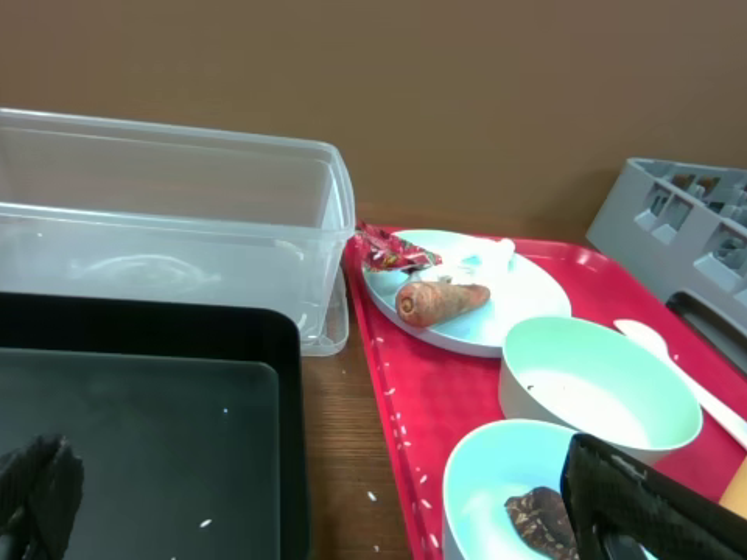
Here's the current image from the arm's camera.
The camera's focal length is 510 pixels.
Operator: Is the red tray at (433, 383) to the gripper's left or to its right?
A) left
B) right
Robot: B
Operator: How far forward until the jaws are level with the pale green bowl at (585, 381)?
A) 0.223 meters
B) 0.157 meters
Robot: A
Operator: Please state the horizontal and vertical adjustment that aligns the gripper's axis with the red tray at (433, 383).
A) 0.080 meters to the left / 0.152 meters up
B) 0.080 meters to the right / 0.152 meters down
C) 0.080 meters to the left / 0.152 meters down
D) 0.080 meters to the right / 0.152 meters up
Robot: B
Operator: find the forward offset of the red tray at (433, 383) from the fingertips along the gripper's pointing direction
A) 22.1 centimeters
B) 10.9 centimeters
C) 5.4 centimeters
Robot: A
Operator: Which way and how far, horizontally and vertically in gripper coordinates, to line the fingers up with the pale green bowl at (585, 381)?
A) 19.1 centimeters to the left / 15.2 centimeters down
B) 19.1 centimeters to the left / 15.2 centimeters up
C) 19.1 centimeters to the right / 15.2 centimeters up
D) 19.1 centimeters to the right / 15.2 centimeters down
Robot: D
